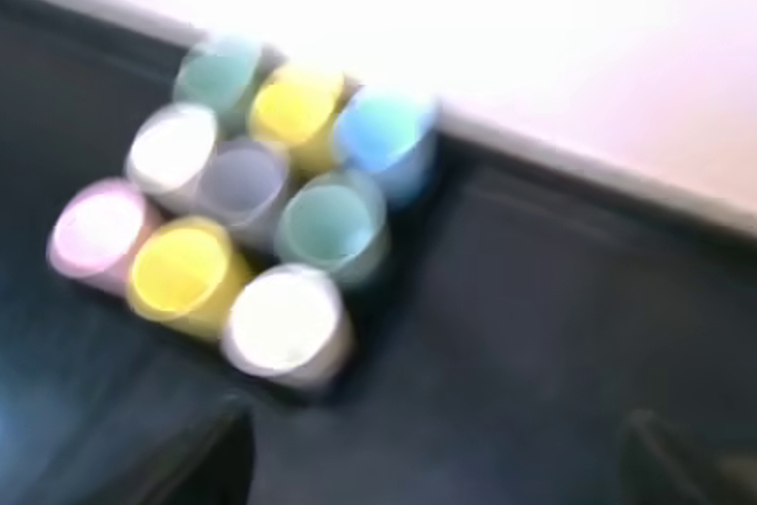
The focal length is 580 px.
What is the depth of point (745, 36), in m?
0.316
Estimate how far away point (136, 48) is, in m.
0.681
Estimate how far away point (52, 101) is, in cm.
66.0
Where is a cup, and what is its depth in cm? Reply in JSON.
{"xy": [189, 274], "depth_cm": 44.7}
